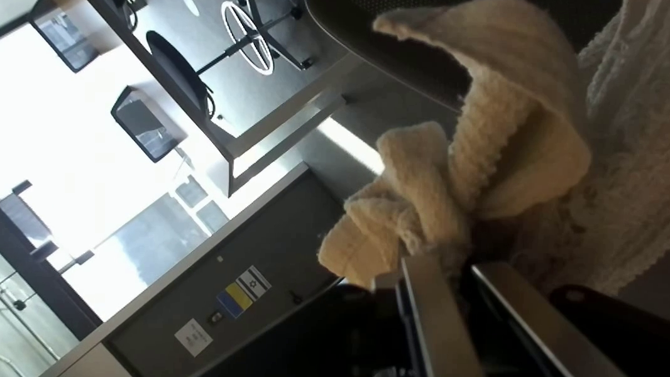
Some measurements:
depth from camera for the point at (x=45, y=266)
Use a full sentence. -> From the lens, the point at (x=45, y=266) is about 4.71 metres away.
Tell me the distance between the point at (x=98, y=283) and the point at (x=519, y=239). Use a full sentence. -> A straight line from the point at (x=98, y=283) to the point at (x=519, y=239) would be 5.32 metres long.
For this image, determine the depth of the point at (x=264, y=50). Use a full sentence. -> The point at (x=264, y=50) lies at roughly 3.08 metres from the camera.
